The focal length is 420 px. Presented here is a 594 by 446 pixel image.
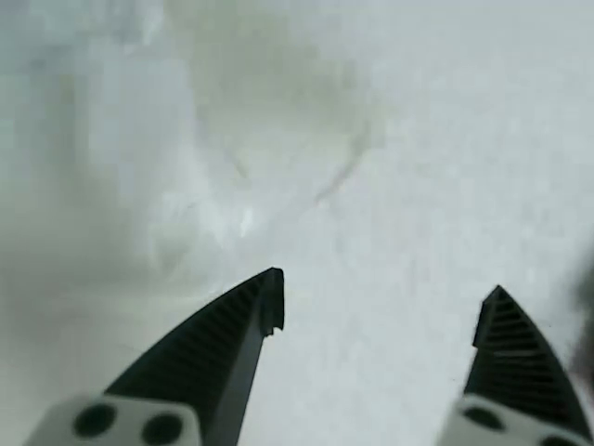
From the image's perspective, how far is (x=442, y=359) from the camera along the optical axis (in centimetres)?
20.7

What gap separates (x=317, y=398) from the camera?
20.7 cm

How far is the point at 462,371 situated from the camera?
0.209m

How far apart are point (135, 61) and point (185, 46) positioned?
23mm

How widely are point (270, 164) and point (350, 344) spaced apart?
0.311 ft

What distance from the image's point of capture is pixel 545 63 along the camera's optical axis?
192 mm

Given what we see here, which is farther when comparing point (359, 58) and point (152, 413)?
point (359, 58)

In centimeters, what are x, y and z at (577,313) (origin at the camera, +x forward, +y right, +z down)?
(20.7, 13.4, 4.4)

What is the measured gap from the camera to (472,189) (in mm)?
198

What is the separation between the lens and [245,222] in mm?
195

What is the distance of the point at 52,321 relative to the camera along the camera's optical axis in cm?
19.6

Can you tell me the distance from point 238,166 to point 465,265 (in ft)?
0.386

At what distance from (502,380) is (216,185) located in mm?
142

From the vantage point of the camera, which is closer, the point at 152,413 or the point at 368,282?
the point at 152,413

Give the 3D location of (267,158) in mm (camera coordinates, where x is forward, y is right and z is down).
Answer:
(192, -17, -30)

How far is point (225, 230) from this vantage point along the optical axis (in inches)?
7.68

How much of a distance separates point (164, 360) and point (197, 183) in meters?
0.112

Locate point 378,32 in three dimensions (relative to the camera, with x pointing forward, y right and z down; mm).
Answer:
(188, 33, -85)

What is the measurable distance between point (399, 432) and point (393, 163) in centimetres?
13.4

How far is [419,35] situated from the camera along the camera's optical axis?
0.619 ft

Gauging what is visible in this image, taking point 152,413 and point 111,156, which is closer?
point 152,413
